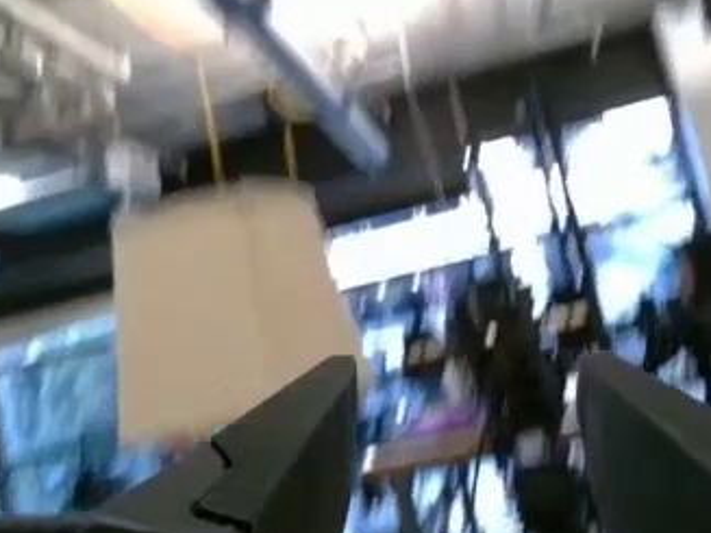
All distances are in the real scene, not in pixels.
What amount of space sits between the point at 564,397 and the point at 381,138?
388.3 cm

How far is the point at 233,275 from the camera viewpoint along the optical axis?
2.416 ft

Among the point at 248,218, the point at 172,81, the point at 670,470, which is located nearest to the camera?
the point at 670,470

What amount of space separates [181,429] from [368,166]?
3.999 m

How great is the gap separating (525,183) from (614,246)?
0.675 metres

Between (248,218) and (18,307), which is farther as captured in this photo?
(18,307)

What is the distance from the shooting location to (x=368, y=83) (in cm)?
422.8

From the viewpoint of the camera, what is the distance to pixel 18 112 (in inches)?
158.18

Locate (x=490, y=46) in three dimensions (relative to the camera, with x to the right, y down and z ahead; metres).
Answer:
(0.822, -1.328, 4.210)

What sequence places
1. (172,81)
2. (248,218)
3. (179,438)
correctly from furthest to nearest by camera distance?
(172,81), (248,218), (179,438)

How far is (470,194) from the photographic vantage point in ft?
14.650

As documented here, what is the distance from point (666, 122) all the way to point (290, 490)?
15.524 feet

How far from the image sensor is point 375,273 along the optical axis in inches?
178.75

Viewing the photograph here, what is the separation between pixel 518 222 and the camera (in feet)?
14.315

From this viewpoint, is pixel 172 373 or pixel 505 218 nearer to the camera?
pixel 172 373

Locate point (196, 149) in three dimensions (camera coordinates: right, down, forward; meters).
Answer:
(-1.080, -0.808, 4.940)

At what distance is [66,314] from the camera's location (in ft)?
16.359

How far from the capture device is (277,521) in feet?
0.217

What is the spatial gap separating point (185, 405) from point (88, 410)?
4.556 metres

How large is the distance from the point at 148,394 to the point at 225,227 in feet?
0.611

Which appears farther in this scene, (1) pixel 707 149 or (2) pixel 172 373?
(1) pixel 707 149

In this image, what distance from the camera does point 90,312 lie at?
496.8cm

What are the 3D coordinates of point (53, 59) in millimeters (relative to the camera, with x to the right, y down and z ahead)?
(-1539, -1059, 3713)
